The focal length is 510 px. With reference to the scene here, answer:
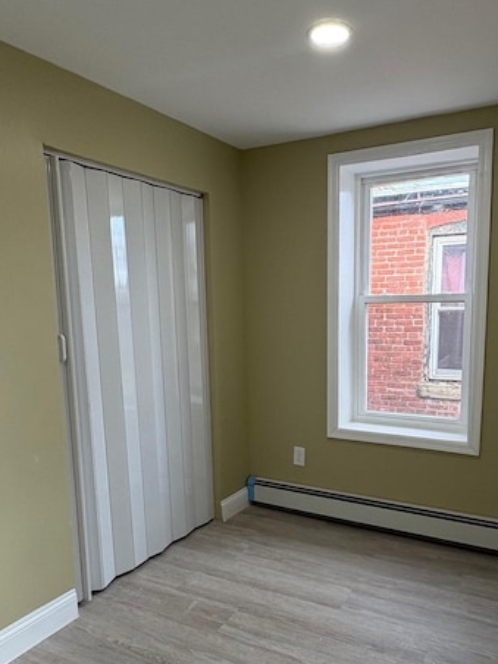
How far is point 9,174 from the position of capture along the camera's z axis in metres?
2.08

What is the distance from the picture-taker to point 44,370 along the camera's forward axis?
7.18 feet

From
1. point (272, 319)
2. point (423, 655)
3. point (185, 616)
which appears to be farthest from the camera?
point (272, 319)

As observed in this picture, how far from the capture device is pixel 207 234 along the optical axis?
315 cm

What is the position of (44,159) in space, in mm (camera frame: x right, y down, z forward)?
(-830, -690, 2240)

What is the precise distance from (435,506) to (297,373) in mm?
1170

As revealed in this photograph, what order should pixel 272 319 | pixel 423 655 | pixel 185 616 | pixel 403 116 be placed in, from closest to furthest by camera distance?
pixel 423 655 → pixel 185 616 → pixel 403 116 → pixel 272 319

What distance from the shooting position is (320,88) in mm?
2443

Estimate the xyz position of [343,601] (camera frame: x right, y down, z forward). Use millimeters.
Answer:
(451, 1292, 2255)

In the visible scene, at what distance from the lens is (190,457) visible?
3.04 meters

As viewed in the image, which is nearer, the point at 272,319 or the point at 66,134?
the point at 66,134

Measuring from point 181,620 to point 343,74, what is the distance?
2512 mm

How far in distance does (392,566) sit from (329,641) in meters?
0.73

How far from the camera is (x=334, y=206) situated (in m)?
3.08

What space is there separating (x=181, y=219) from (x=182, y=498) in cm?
163

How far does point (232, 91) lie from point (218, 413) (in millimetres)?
1797

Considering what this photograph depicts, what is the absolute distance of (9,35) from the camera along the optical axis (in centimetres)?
205

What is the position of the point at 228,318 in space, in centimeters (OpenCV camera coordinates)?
(-12, -6, 331)

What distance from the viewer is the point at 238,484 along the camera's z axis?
3.42m

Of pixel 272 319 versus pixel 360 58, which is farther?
pixel 272 319

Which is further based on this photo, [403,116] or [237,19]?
[403,116]

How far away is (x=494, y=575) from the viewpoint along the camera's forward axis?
7.89 ft

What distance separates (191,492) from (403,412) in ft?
4.64
